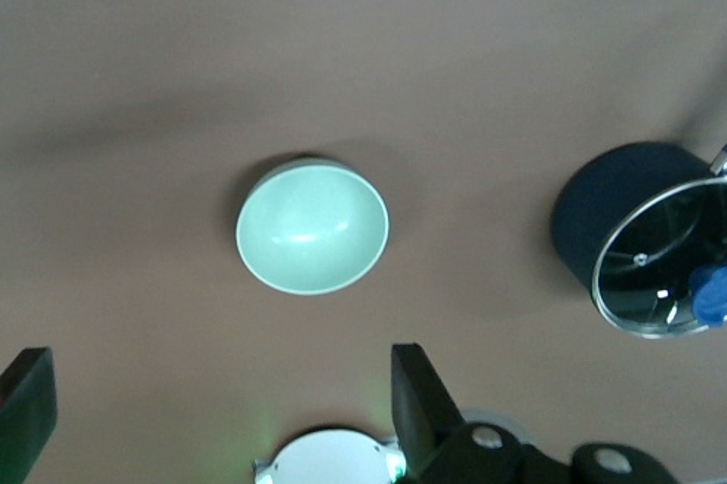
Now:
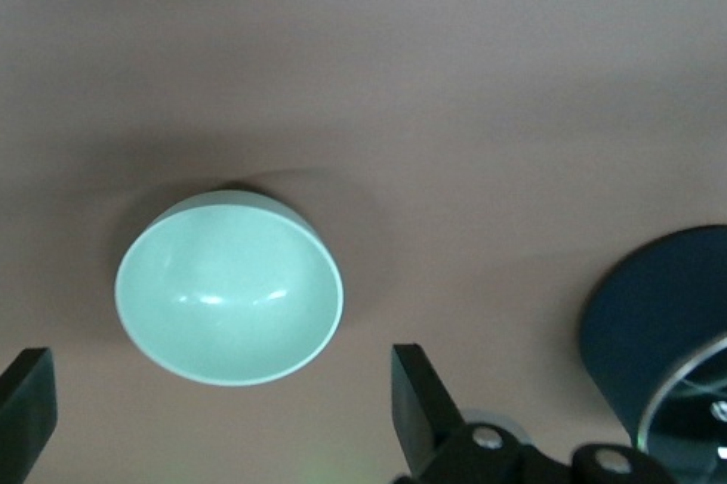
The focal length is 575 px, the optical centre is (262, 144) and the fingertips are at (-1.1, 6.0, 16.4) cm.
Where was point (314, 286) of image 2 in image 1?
[366, 218]
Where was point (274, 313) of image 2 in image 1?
[340, 240]
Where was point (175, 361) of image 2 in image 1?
[276, 281]
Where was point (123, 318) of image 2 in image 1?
[242, 255]
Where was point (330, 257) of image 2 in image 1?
[377, 194]
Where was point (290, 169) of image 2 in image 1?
[340, 140]
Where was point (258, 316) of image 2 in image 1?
[329, 243]
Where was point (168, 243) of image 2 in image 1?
[265, 201]
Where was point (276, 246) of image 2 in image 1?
[338, 193]
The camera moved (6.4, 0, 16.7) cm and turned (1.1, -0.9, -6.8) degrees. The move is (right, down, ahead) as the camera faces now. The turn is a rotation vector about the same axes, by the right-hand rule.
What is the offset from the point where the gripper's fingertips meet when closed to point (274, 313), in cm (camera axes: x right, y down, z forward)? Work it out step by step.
Match in image 1: (340, 240)
Lens distortion: small
Corrected for the turn = (340, 240) rotated by (-1.1, 0.9, 6.8) degrees = (337, 261)
Disparity in x = 337 - 274 = 63 px
Pixels from centre = 337 - 262 = 75 px
Depth = (focal length * move right - pixels from centre * move ahead) / disparity = (575 * 6.4 - 75 * 16.7) / 63 = (3680 - 1252.5) / 63 = 2427.5 / 63 = 38.5 cm
Right of the camera = (x - centre x) * depth / focal length = (274 - 262) * 38.5 / 575 = 0.8 cm
Down from the camera = (y - centre y) * depth / focal length = (313 - 144) * 38.5 / 575 = 11.3 cm
Offset = (right, down, depth) - fingertips = (0.8, 11.3, 38.5) - (-1.1, 6.0, 16.4) = (1.9, 5.3, 22.1) cm
Between the fingers? no
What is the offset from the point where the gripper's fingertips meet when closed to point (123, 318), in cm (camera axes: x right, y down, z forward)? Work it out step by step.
Match in image 1: (242, 255)
Lens distortion: small
Corrected for the turn = (242, 255) rotated by (-1.1, 0.9, 6.8) degrees = (237, 264)
Disparity in x = 237 - 123 = 114 px
Pixels from centre = 237 - 262 = -25 px
Depth = (focal length * move right - pixels from centre * move ahead) / disparity = (575 * 6.4 - (-25) * 16.7) / 114 = (3680 - (-417.5)) / 114 = 4097.5 / 114 = 35.9 cm
Right of the camera = (x - centre x) * depth / focal length = (123 - 262) * 35.9 / 575 = -8.7 cm
Down from the camera = (y - centre y) * depth / focal length = (318 - 144) * 35.9 / 575 = 10.9 cm
Offset = (right, down, depth) - fingertips = (-8.7, 10.9, 35.9) - (-1.1, 6.0, 16.4) = (-7.6, 4.9, 19.5) cm
Between the fingers? no
